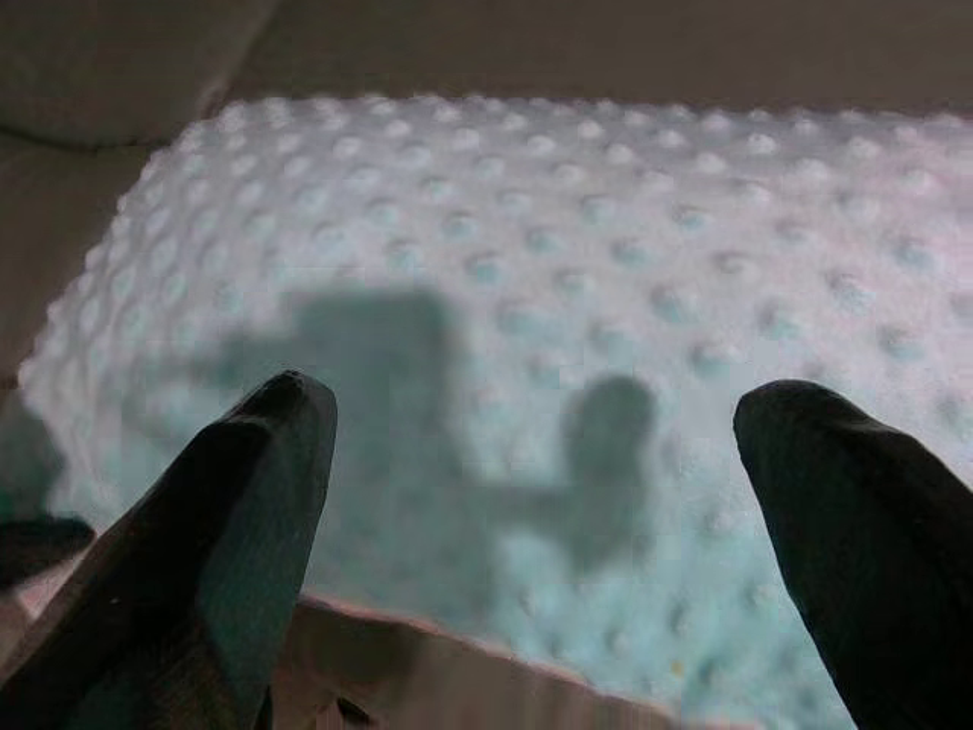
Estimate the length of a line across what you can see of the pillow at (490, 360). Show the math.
Physical span ≈ 17.4 cm
Edges: (480, 637), (501, 100)
Span in pixels = √((501 − 480)² + (637 − 100)²) = 537 px
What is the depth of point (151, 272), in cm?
21.0
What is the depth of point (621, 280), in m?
0.164
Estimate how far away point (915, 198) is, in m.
0.168
